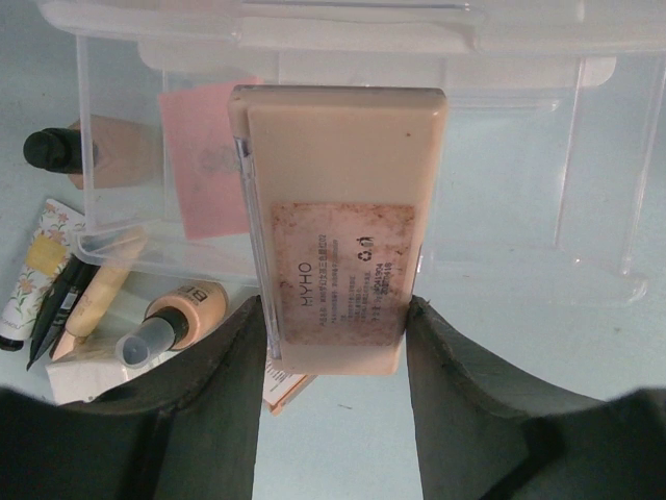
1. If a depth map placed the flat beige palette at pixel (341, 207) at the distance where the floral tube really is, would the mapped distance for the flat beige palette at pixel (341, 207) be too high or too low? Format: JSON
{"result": "too high"}
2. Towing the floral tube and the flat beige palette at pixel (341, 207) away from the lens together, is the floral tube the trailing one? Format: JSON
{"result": "no"}
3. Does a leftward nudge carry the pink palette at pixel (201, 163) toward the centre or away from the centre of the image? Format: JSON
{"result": "away from the centre"}
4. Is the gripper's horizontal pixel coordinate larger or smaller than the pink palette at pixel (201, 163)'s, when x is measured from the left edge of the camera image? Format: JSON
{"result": "larger"}
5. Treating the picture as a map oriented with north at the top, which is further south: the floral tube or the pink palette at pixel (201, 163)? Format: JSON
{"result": "the floral tube"}
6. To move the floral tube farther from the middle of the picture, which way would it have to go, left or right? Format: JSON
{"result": "left"}
